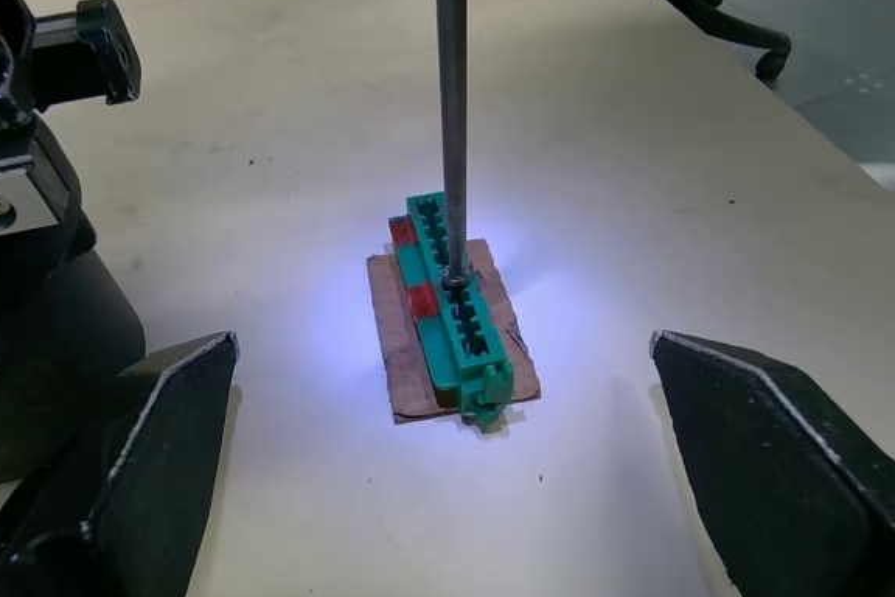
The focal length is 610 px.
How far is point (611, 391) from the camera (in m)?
0.107
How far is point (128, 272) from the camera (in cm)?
13.6
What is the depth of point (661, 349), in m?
0.101
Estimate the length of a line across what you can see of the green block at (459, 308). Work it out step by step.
Actual span ≈ 1.4 cm
Endpoints: (415, 323), (483, 300)
Span in the image = sqrt((483 - 415)^2 + (323 - 300)^2) = 72 px
